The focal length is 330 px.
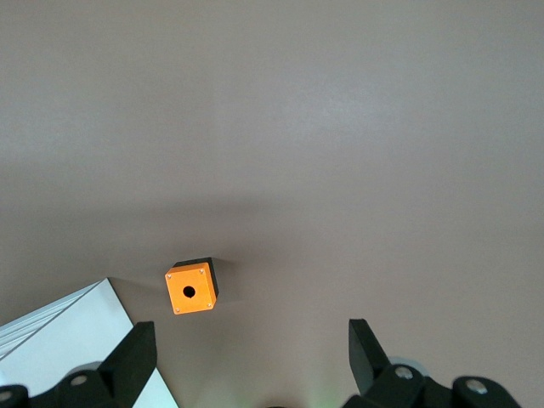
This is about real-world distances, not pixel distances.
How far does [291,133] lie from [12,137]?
0.513 m

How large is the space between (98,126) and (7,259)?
0.325 meters

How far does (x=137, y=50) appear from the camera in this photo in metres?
0.571

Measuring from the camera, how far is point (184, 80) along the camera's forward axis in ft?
1.898

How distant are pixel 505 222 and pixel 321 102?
412 mm

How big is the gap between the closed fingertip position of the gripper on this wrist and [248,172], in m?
0.458

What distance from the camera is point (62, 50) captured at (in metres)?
0.572

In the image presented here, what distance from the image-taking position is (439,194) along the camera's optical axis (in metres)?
0.606

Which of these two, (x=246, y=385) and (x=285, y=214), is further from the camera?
(x=246, y=385)

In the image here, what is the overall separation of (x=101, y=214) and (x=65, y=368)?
0.270 m

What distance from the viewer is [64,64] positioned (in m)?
0.576

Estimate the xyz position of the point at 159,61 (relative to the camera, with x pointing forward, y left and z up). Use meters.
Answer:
(0.574, 0.201, 0.252)

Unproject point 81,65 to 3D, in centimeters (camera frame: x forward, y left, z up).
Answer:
(57.7, 34.1, 24.7)

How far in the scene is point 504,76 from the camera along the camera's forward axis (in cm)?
56.8

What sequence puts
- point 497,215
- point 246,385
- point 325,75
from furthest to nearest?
point 246,385
point 497,215
point 325,75

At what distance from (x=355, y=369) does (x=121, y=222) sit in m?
0.587

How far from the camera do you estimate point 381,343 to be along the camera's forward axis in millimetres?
661

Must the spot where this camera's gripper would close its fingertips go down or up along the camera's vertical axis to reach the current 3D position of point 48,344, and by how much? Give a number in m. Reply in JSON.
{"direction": "down", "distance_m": 0.132}

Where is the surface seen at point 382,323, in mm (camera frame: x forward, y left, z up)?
(652, -215, -235)

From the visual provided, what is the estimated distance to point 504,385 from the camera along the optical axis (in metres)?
0.672

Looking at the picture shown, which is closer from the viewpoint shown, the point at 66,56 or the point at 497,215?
the point at 66,56

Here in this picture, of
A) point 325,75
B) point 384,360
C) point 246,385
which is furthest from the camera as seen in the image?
point 246,385

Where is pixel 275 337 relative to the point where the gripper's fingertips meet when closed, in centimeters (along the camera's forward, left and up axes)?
(49.7, -1.4, -20.7)

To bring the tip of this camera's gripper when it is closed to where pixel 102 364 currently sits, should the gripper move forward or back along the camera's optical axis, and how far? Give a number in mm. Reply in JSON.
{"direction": "back", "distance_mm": 48}

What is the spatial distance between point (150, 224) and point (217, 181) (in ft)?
0.508

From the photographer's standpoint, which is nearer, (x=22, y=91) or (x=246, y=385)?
(x=22, y=91)

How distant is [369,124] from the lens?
587mm
